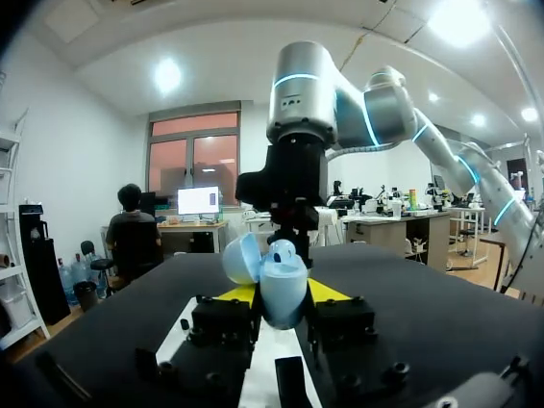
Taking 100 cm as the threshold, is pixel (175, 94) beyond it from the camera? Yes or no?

yes

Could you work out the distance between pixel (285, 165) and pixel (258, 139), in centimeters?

268.7 cm

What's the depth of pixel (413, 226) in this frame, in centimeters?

156.8 cm

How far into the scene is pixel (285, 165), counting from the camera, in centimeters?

22.6 cm

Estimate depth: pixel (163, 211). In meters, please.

2.520 m

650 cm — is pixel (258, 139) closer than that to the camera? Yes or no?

yes

